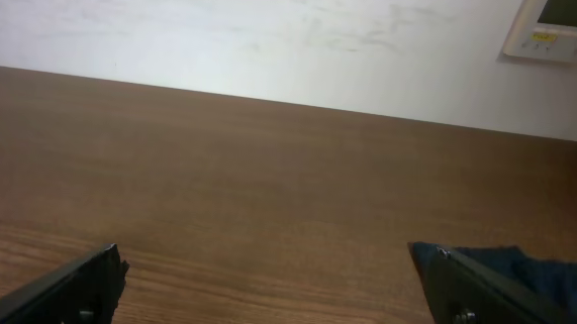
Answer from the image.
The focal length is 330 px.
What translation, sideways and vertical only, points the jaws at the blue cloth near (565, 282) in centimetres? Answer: 25.9 right / 16.4 down
